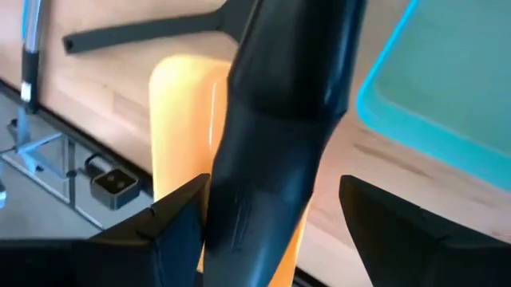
how far to strafe and how far to raise or lower to aim at the black utensil handle at pixel (275, 136)
(Unit: inches) Roughly is fine. Answer: left: 0 in, up: 1 in
